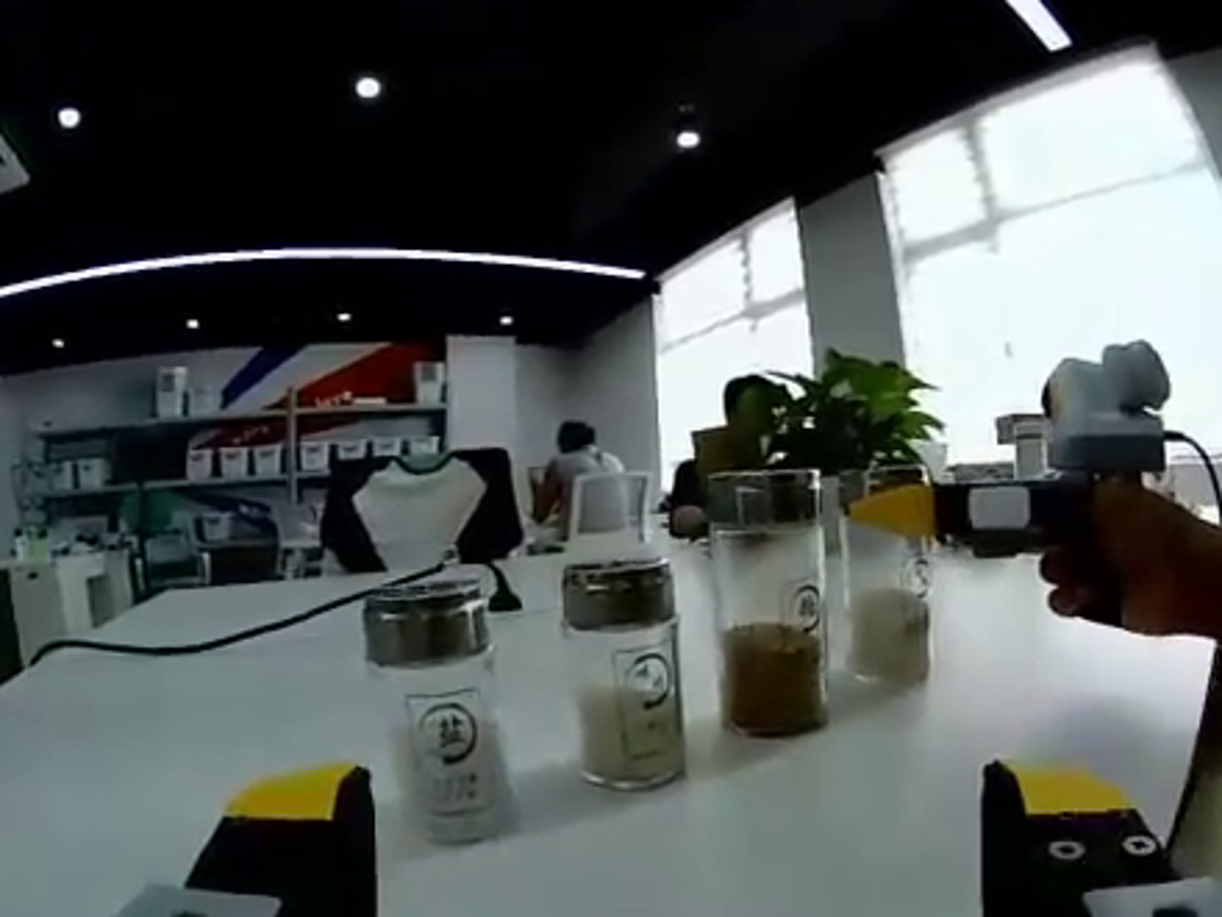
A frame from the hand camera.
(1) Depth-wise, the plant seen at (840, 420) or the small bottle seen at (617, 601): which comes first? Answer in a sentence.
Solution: The small bottle is the nearer one.
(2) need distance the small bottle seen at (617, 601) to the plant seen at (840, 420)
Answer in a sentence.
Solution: I get 83.8 centimeters.
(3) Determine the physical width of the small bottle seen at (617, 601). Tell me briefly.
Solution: 3.8 centimeters
